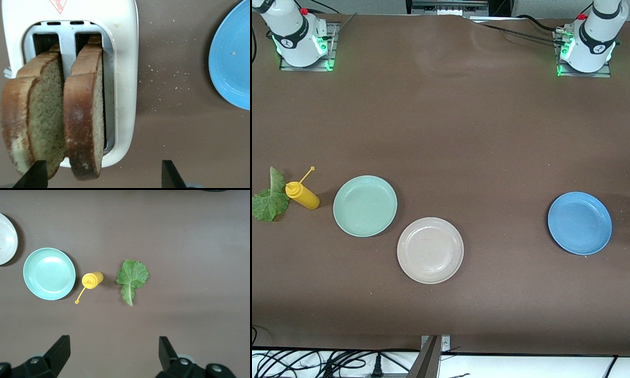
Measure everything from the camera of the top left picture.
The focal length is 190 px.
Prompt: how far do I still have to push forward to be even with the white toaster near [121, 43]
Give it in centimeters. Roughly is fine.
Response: 2cm more.

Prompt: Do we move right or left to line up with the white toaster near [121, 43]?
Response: Hmm, right.

